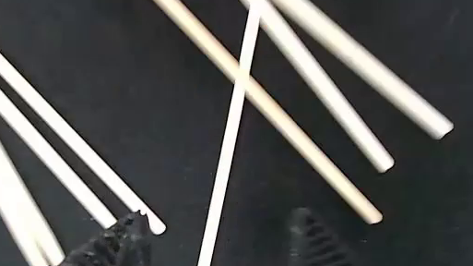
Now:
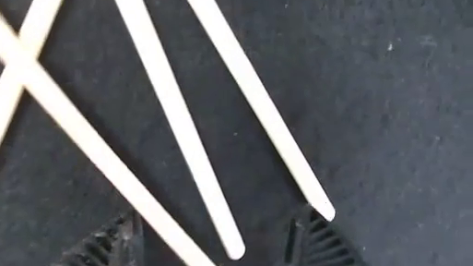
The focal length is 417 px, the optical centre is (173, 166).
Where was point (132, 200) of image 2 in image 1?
[300, 141]
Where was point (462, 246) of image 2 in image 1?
out of view
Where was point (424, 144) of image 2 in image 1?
out of view
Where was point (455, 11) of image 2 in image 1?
out of view
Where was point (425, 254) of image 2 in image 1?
out of view
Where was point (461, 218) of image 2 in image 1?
out of view
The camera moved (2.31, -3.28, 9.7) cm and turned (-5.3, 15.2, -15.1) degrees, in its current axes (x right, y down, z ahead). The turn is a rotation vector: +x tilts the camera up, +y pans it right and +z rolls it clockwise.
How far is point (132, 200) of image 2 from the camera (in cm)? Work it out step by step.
In image 1: (300, 141)
Lens distortion: small
Without the rotation = (300, 141) rotated by (5.3, -15.2, 15.1) degrees = (194, 123)
Parallax in y = 123 - 200 = -77 px
Pixels from centre = 123 - 166 = -43 px
Depth = (focal length × move down - pixels from centre × move ahead) / parallax = (417 × (-3.28) - (-43) × 9.7) / (-77) = (-1367.76 - (-417.1)) / (-77) = -950.66 / (-77) = 12.3 cm
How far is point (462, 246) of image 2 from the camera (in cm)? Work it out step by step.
In image 1: out of view, so can't triangulate
Estimated depth ≈ 17.1 cm
